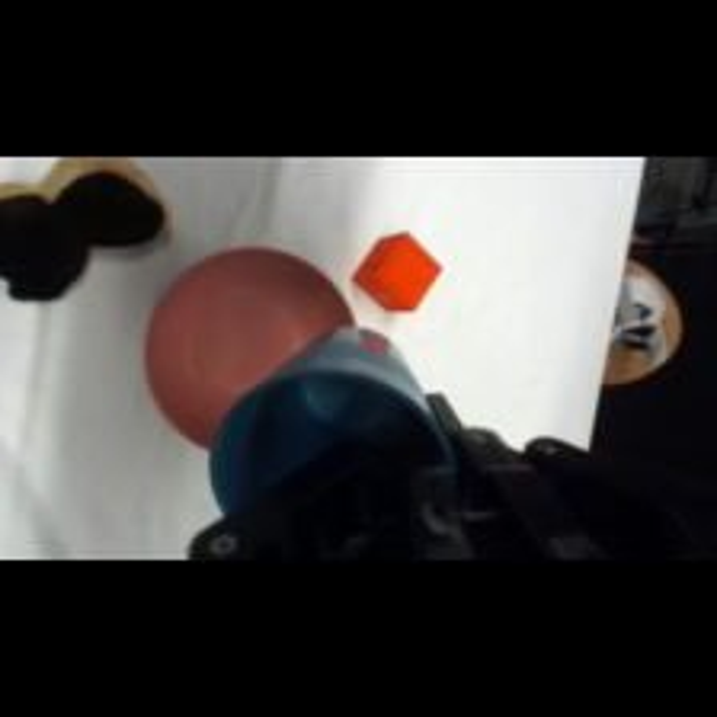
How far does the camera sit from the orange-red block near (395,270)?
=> 37.3 cm
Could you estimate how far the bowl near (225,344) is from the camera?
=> 35.9 cm
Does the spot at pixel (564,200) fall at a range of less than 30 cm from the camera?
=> no
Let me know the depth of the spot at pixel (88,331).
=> 31.5 cm
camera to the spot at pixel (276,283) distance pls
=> 35.2 cm
